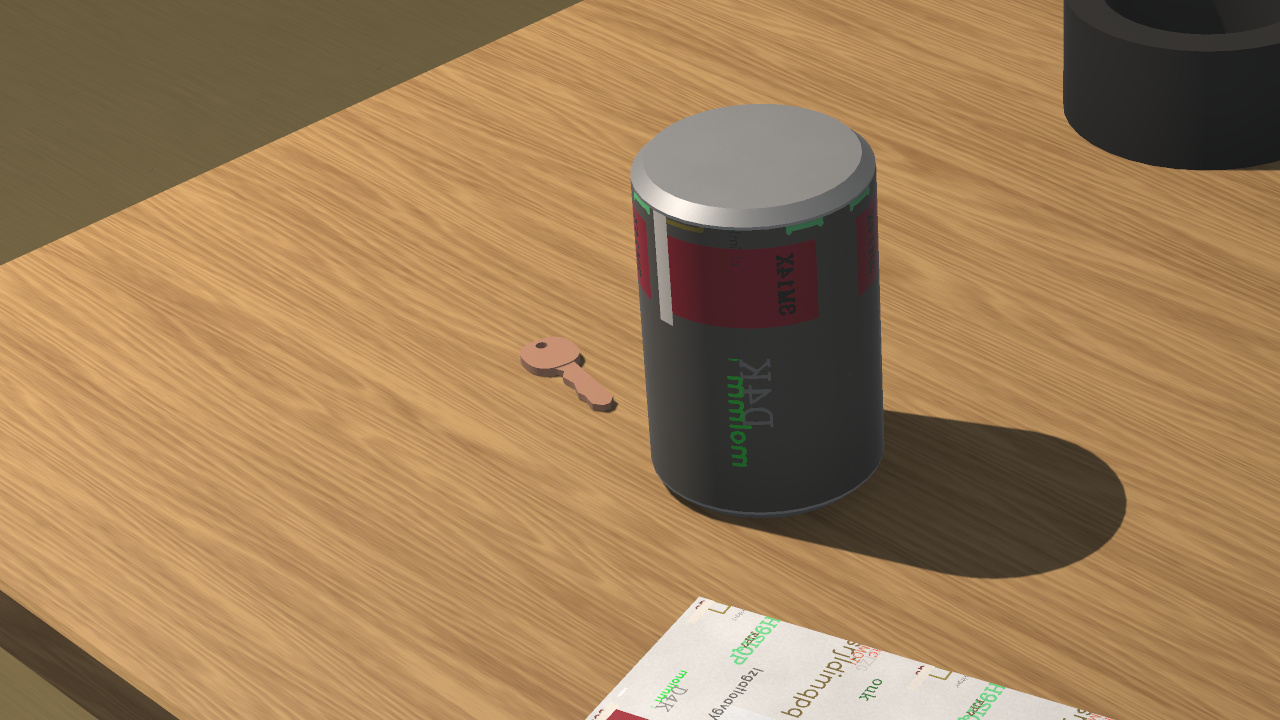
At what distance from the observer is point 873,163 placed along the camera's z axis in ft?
3.186

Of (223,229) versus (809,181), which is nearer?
(809,181)

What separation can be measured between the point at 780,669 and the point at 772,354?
10.4 cm

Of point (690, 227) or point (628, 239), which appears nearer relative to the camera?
point (690, 227)

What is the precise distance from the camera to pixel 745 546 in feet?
3.253

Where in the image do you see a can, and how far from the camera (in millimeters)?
(760, 308), 959 millimeters

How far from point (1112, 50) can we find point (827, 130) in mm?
218

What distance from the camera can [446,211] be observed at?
1183 mm

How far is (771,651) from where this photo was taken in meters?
0.921

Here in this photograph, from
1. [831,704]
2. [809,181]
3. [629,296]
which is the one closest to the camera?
[831,704]

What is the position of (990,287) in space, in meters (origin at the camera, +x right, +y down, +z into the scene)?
(0.120, -0.025, 1.112)

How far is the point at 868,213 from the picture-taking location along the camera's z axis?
3.170ft

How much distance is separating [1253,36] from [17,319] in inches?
17.68

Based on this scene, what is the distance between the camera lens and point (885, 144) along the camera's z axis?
1.205m

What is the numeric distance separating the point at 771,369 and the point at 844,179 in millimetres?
61

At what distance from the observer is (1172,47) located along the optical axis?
3.777ft

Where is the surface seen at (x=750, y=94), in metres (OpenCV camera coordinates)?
(0.043, -0.102, 1.246)

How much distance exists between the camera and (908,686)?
0.903m
